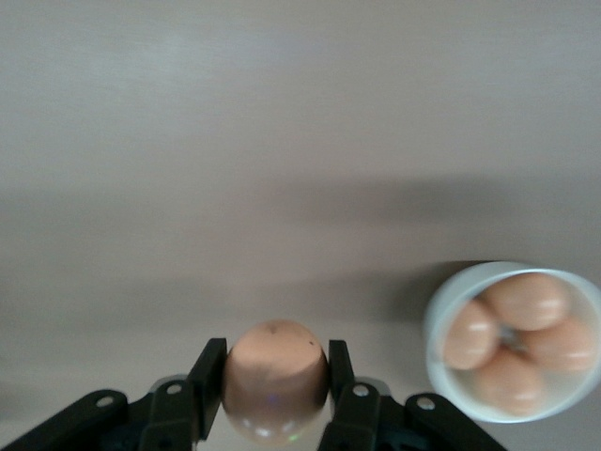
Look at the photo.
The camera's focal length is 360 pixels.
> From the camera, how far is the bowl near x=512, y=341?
I'd say 0.257 metres.
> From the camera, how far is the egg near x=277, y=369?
I'd say 0.138 metres.
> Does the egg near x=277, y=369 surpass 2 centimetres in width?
yes
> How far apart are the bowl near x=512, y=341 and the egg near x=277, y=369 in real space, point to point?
0.201 metres or so.
